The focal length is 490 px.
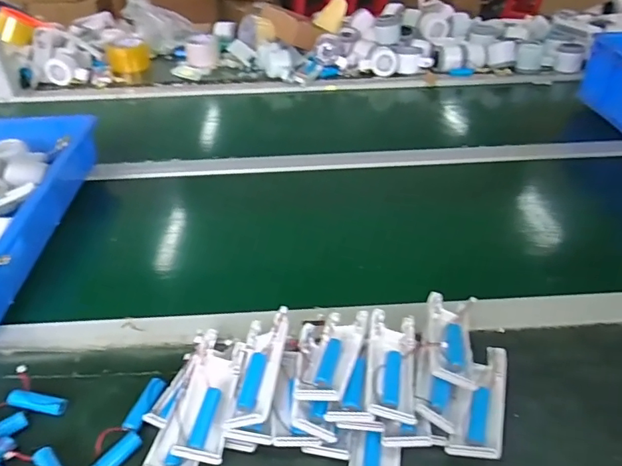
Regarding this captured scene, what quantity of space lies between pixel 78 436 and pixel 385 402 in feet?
0.88

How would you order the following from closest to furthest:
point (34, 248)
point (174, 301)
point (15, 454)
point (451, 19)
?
point (15, 454) → point (34, 248) → point (174, 301) → point (451, 19)

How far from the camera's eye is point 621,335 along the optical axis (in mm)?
490

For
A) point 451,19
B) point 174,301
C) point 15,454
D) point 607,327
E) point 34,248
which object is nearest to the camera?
point 15,454

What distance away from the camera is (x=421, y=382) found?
420 millimetres

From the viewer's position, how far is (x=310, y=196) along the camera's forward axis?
3.001ft

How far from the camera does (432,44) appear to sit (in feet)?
3.51

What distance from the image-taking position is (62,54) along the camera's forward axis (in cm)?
106.1

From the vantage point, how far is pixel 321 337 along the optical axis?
1.481 feet

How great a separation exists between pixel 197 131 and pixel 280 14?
36.7cm

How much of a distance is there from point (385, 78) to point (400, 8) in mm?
309

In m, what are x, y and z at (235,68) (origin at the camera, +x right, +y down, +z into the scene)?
(-0.175, -0.383, 1.128)

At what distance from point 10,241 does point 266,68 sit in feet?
2.22

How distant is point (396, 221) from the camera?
102.2cm

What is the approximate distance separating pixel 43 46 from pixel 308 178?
68.4 cm

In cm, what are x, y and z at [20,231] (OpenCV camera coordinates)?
(-32.1, -0.2, 53.7)

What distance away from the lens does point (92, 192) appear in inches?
31.44

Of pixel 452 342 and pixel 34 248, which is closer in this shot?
pixel 452 342

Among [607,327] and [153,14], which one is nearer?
[607,327]

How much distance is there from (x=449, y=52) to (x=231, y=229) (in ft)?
2.02

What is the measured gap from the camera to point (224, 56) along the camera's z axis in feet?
3.83

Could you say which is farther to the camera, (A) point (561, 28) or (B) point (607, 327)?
(A) point (561, 28)

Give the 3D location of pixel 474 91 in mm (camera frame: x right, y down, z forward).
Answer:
(367, -316, 1086)
